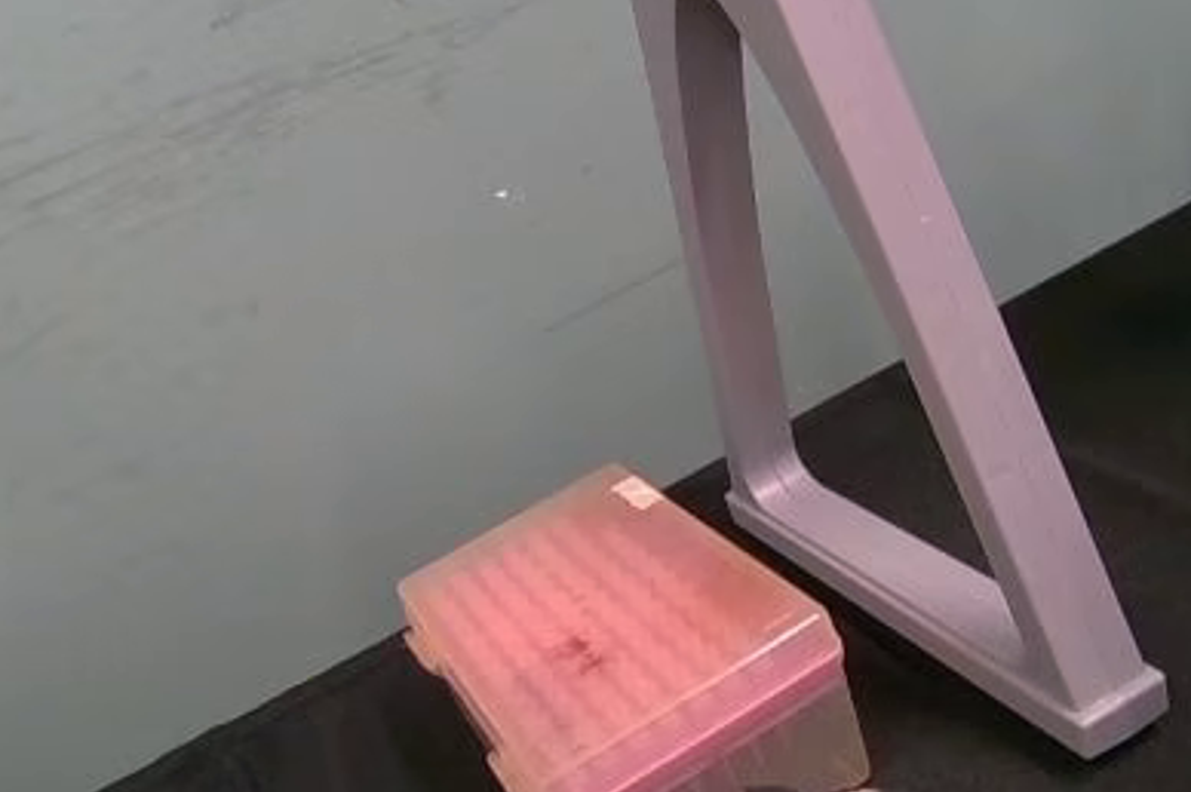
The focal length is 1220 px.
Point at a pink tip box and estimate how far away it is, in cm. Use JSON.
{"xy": [643, 673], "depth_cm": 27.4}
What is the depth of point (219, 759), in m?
0.40
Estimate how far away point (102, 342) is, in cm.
65.7
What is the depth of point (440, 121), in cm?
68.1
